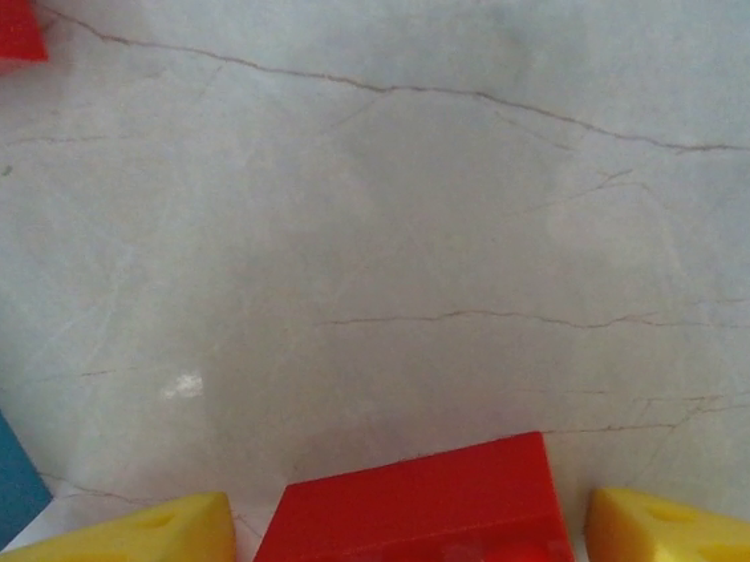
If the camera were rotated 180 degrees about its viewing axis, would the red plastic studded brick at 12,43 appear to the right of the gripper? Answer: yes
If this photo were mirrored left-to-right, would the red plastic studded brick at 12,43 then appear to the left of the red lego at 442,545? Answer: no
